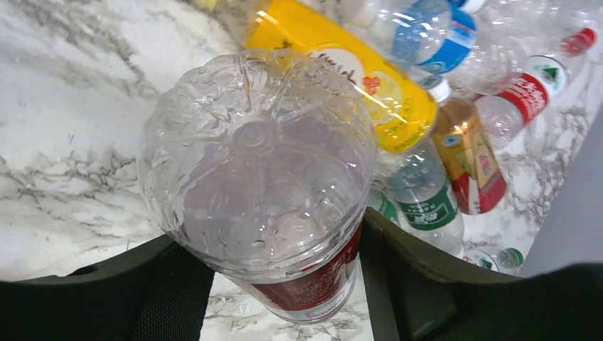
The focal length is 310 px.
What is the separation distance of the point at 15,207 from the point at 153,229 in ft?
0.293

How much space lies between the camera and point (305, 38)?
21.4 centimetres

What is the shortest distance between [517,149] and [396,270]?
512 mm

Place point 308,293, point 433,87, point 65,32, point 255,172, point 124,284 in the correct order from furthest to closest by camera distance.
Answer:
point 433,87
point 65,32
point 308,293
point 255,172
point 124,284

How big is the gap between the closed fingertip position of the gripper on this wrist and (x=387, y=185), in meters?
0.212

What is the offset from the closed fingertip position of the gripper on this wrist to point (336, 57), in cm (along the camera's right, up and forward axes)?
(3.1, 10.4, 7.4)

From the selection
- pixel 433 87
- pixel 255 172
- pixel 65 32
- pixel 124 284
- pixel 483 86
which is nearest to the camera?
pixel 124 284

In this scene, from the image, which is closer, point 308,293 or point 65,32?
point 308,293

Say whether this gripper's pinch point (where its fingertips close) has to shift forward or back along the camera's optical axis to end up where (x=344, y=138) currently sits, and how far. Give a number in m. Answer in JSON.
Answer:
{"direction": "back", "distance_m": 0.052}

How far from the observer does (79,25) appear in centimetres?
19.8

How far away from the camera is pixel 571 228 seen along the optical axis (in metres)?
0.605

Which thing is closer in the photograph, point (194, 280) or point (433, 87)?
point (194, 280)

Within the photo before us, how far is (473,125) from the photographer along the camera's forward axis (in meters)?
0.312

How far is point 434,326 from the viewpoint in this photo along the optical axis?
65mm

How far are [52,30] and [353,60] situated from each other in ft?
0.650

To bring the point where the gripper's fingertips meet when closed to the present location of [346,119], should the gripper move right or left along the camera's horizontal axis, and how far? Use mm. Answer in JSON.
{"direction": "right", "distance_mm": 21}

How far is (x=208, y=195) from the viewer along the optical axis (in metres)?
0.088

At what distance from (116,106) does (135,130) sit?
0.80 inches

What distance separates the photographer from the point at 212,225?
0.086m

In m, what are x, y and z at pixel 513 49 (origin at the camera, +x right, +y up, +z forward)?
(0.277, 0.166, 0.405)

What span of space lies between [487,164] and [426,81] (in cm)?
12.0

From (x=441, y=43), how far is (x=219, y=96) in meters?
0.239

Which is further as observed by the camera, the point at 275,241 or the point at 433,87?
the point at 433,87

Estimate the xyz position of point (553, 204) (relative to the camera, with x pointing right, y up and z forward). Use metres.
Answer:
(0.505, -0.062, 0.617)

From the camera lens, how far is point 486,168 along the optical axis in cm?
34.5

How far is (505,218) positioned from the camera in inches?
21.14

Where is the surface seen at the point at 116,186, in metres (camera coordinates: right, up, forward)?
(-0.144, -0.009, 0.235)
